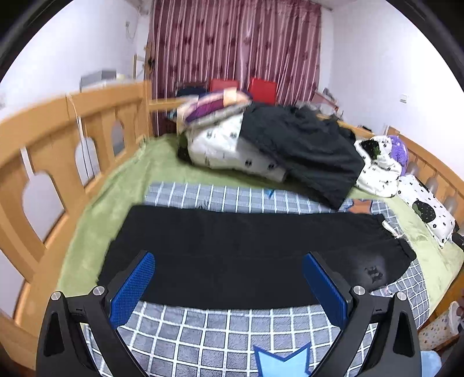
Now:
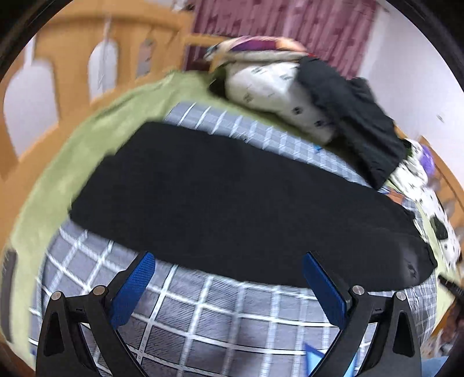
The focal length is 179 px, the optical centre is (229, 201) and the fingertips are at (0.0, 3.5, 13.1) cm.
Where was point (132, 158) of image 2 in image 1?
[130, 237]
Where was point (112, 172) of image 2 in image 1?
[118, 254]
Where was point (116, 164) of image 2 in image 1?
[119, 247]
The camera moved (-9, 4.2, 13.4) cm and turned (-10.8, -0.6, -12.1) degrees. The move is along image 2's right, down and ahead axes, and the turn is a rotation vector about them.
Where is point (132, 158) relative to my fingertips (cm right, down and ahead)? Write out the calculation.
Same point in image 1: (130, 237)
Lens distortion: too large to triangulate
Depth by eye ≈ 25.2 cm
Right of the camera ≈ -15.5 cm
Down from the camera ≈ -6.9 cm
From the fingertips = (right, down, depth) - fingertips = (-15.5, -6.9, 25.2) - (0.0, 3.5, 13.1) = (-15.5, -10.4, 12.1) cm
Between the fingers? no
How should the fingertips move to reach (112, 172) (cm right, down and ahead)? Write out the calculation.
Same point in image 1: (118, 254)
Lens distortion: too large to triangulate
Depth by eye ≈ 21.5 cm
Right of the camera ≈ -16.7 cm
Down from the camera ≈ -4.2 cm
From the fingertips = (right, down, depth) - fingertips = (-16.7, -4.2, 21.5) - (0.0, 3.5, 13.1) = (-16.7, -7.7, 8.4) cm
Between the fingers? no
